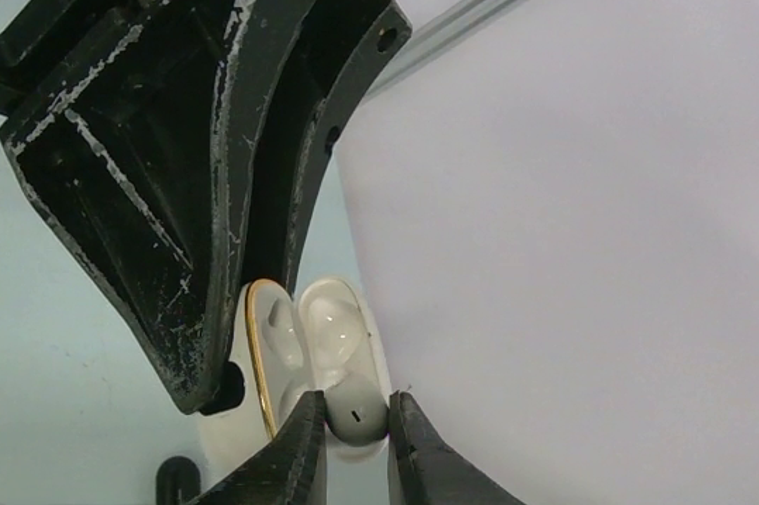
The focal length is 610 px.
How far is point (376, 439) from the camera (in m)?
0.142
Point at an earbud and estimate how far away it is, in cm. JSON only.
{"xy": [358, 411], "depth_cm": 14.2}
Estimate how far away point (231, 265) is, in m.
0.150
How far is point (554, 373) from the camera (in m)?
0.684
